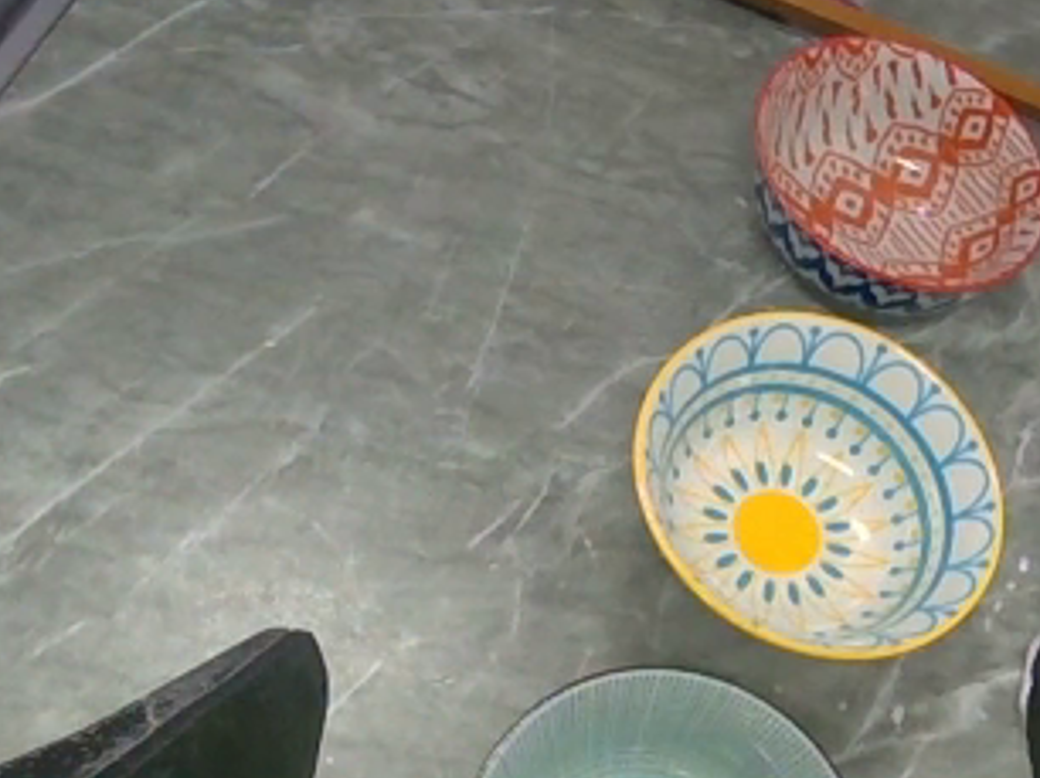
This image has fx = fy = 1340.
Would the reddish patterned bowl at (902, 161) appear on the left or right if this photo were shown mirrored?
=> left
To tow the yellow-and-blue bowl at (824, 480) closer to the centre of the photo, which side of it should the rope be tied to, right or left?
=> left
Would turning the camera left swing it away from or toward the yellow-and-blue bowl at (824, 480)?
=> away from
